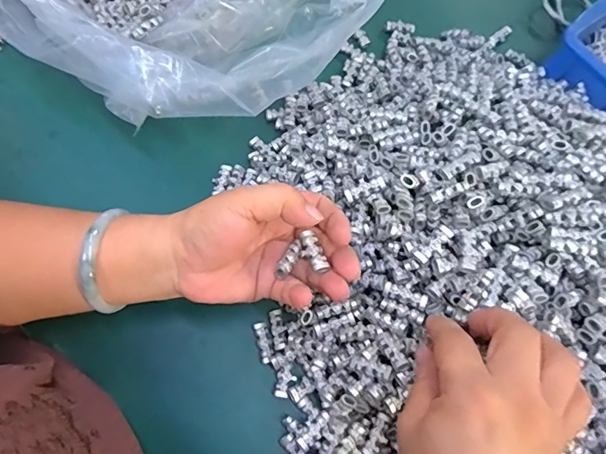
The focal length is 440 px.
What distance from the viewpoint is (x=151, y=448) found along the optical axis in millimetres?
311

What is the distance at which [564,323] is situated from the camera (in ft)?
1.009

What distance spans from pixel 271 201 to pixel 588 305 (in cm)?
22.2

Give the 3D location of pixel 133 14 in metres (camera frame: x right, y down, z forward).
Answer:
(-0.141, -0.177, 0.351)

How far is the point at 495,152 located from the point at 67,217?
30.6 centimetres

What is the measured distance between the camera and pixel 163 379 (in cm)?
32.6

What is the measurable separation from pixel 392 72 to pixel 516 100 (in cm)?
10.7

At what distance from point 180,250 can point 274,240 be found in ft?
0.217

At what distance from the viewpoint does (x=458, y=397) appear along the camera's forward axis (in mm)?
230

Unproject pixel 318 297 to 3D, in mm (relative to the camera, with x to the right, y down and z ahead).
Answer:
(10, 53, 337)

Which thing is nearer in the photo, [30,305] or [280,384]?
[30,305]

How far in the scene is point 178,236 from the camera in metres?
0.260

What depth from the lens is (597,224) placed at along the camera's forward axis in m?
0.318

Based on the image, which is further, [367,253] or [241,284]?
[367,253]

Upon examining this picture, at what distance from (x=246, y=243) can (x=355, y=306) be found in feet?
0.340

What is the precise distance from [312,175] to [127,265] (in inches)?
6.33

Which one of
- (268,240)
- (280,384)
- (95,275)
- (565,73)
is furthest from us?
(565,73)

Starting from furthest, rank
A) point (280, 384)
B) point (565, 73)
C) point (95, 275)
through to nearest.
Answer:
point (565, 73) → point (280, 384) → point (95, 275)

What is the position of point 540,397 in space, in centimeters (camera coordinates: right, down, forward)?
(11.5, 8.3, 23.2)

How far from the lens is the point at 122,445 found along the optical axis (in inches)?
10.68

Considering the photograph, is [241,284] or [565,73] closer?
[241,284]

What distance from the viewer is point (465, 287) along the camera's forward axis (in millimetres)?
308

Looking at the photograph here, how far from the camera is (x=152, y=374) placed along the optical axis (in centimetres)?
32.5
